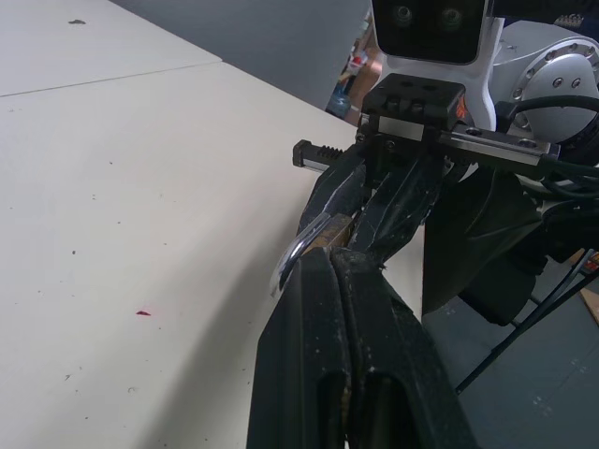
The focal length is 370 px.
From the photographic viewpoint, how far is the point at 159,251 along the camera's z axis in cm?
22.6

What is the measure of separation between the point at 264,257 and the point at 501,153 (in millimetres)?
168

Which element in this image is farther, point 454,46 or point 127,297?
point 127,297

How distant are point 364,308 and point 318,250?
0.02m

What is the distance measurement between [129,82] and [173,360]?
334 mm

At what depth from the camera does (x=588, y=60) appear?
0.19 metres

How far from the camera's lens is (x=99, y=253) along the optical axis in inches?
8.14

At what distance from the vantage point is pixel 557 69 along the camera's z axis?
19.5 cm

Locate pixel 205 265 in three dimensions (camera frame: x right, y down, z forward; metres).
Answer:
(-0.059, 0.024, 0.233)

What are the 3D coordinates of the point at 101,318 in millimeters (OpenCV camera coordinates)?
(-96, 45, 178)

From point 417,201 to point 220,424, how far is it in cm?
12.8

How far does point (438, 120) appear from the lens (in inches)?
5.51

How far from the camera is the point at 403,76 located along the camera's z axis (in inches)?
5.89

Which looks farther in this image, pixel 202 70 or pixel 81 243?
pixel 202 70

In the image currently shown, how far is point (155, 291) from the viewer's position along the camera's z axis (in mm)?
203

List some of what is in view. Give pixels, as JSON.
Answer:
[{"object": "shackle", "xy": [298, 251]}]

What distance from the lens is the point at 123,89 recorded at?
14.81 inches
